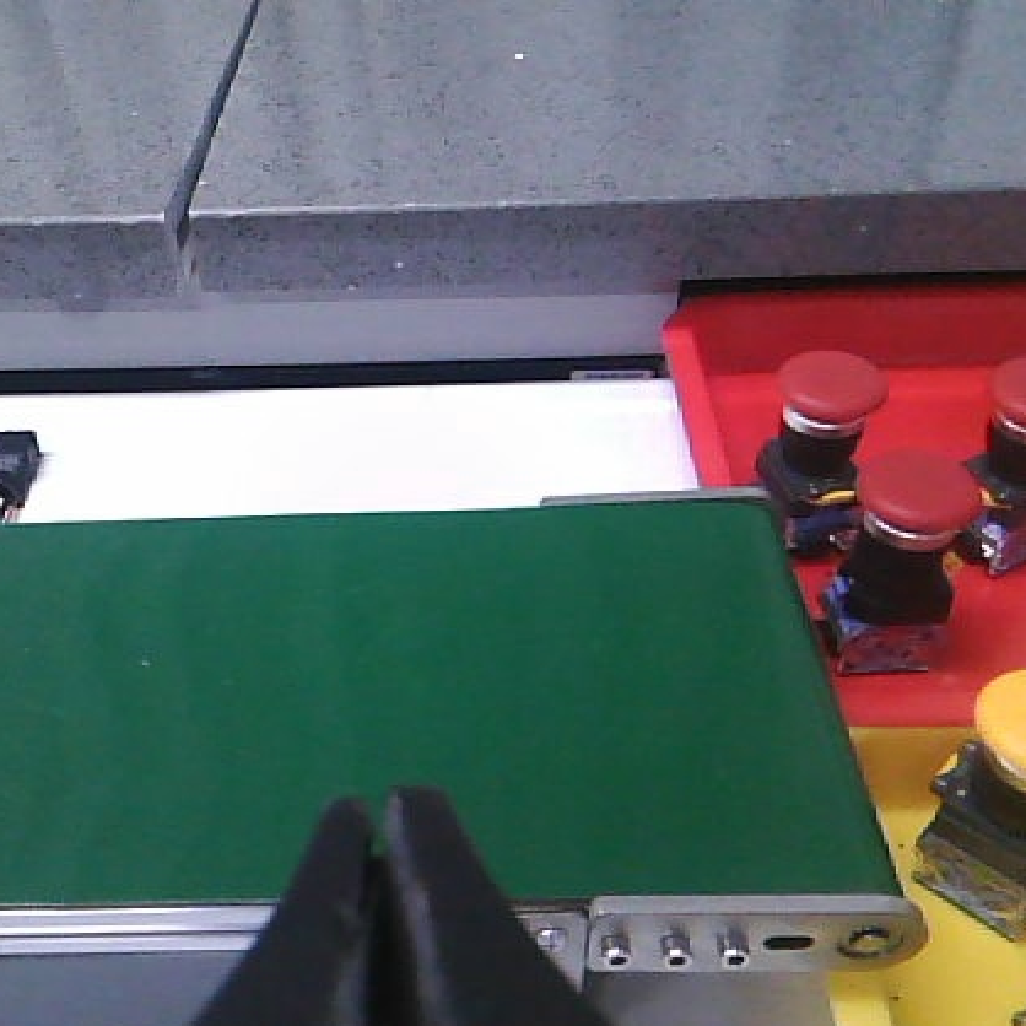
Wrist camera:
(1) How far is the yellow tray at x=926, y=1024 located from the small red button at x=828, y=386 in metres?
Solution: 0.212m
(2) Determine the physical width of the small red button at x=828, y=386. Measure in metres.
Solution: 0.035m
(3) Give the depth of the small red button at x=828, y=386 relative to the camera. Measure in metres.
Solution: 0.432m
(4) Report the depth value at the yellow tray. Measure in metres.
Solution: 0.340m
